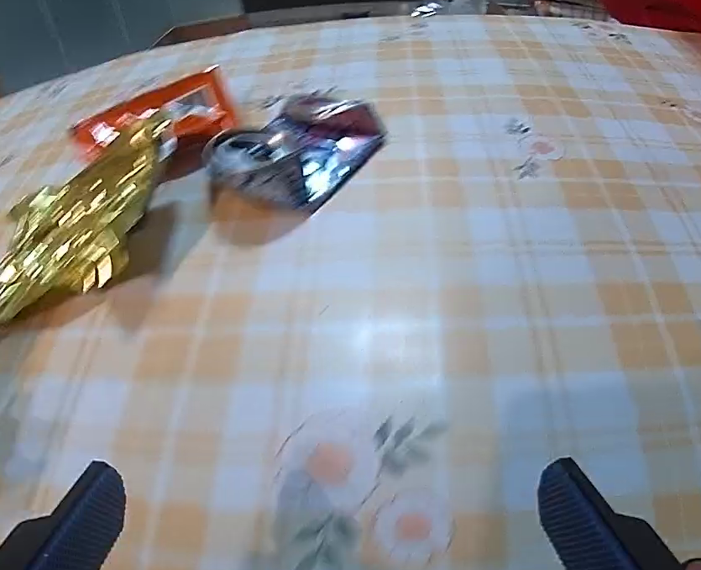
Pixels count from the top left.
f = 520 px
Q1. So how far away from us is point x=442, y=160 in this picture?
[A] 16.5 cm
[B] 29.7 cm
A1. B

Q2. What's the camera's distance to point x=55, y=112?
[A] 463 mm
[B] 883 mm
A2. A

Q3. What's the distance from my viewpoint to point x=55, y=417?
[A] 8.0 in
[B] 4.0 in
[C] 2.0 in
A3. A

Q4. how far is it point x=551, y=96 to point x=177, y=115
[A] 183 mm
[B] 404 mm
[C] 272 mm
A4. C

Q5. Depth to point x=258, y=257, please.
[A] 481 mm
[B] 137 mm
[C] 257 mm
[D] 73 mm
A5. C

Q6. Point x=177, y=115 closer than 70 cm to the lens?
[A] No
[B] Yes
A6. B

